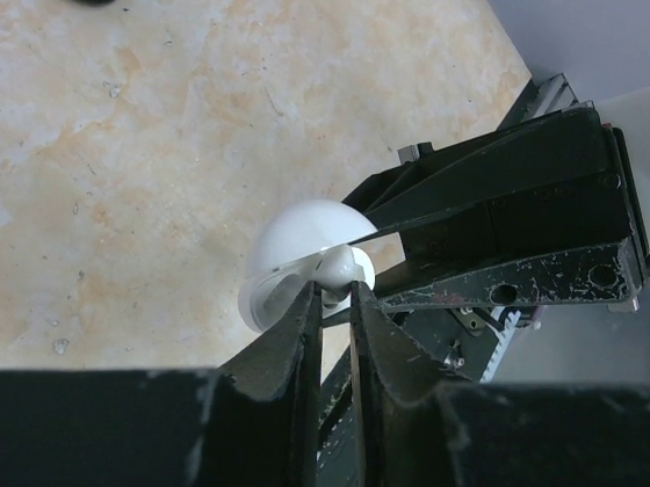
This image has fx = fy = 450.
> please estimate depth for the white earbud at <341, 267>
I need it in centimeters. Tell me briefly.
Depth: 14.3 centimeters.
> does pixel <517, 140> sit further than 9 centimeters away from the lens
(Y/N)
Y.
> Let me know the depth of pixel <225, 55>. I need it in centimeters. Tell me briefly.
35.7 centimeters from the camera.
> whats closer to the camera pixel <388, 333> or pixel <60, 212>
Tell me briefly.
Pixel <388, 333>, it seems.
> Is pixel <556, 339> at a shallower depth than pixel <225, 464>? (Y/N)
N.
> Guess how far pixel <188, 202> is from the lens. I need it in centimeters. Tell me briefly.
32.8 centimeters or so.
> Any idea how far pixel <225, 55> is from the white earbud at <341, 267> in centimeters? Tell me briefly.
27.9 centimeters or so.
